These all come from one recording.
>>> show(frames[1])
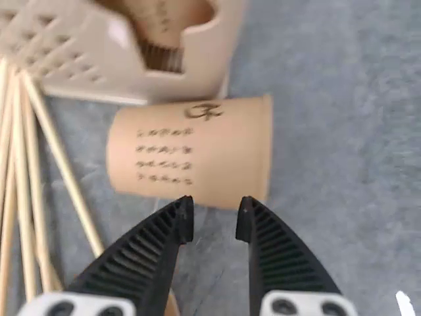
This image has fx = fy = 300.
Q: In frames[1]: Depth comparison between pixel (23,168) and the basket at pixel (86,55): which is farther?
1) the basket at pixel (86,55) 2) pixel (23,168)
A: 2) pixel (23,168)
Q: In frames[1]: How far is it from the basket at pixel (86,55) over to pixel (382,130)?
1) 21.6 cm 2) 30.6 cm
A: 1) 21.6 cm
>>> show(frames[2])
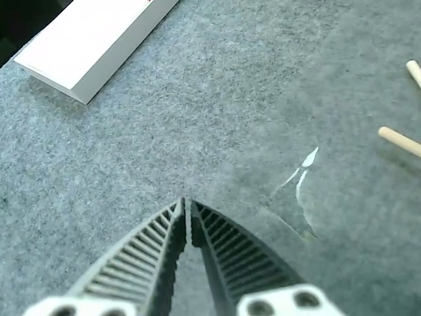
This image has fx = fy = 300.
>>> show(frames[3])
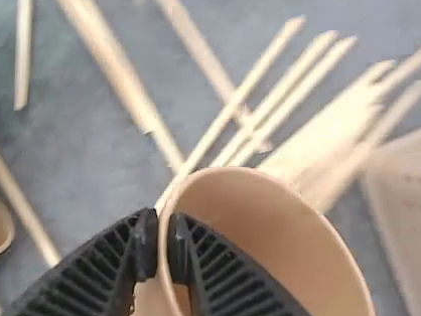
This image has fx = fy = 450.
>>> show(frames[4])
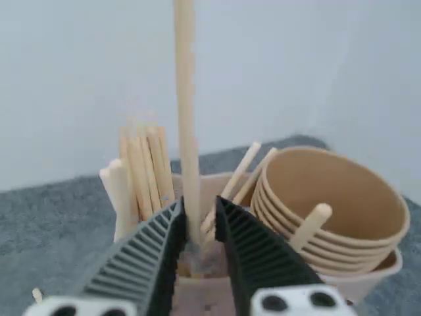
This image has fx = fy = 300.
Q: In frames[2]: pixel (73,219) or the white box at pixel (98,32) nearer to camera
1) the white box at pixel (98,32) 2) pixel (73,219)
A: 2) pixel (73,219)
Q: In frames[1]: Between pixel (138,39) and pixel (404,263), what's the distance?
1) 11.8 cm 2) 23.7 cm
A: 2) 23.7 cm
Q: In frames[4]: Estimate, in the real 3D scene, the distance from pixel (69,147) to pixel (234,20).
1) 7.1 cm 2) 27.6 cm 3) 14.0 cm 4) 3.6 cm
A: 2) 27.6 cm
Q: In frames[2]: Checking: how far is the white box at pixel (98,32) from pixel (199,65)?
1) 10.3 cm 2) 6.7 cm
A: 1) 10.3 cm
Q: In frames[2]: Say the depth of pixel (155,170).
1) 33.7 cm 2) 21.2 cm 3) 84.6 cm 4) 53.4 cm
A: 2) 21.2 cm
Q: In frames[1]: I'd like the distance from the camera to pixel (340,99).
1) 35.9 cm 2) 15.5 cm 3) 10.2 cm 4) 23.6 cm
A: 4) 23.6 cm
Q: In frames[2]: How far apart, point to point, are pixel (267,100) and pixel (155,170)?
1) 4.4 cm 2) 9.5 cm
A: 2) 9.5 cm
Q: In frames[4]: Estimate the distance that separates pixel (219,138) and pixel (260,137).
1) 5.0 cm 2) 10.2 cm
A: 2) 10.2 cm
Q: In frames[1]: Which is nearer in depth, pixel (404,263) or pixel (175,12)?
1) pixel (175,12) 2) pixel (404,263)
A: 1) pixel (175,12)
